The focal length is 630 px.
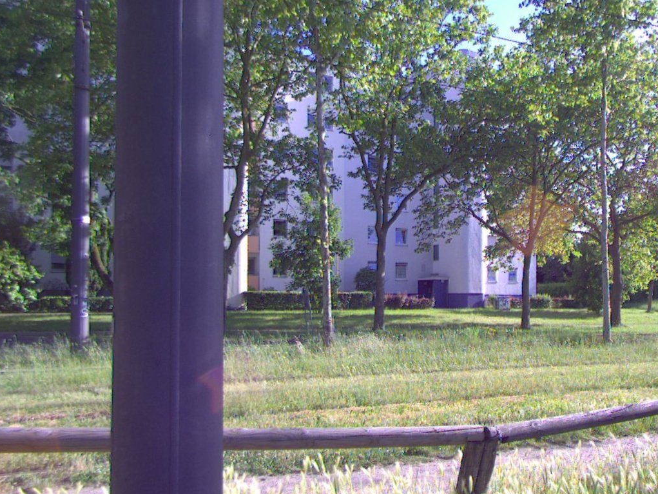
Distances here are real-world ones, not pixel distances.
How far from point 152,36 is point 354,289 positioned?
1695 inches

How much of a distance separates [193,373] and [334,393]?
3659 millimetres

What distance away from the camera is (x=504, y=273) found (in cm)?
5813

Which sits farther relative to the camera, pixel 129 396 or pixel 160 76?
pixel 129 396

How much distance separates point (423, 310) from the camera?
38.3m

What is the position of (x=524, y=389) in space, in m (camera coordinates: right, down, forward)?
(2.75, 1.93, 8.59)

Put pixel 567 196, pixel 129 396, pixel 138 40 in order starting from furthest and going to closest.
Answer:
pixel 567 196, pixel 129 396, pixel 138 40

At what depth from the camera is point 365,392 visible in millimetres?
8401

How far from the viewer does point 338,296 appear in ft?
145

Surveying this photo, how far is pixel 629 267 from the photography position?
39.8m

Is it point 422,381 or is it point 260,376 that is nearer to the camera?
point 422,381

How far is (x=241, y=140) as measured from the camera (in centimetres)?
2208

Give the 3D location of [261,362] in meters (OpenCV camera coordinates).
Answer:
(-1.16, 1.98, 11.48)

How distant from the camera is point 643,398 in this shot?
7074mm

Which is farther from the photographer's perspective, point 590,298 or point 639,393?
point 590,298

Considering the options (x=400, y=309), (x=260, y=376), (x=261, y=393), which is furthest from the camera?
(x=400, y=309)

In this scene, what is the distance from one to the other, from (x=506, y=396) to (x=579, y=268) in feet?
137

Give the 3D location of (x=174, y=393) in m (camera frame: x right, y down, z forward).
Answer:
(-1.85, 1.73, 8.00)

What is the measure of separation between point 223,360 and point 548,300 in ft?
157

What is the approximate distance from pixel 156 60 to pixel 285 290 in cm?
4078

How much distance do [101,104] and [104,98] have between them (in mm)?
23

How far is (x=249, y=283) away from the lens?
147ft

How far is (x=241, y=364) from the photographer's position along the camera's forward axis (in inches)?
444
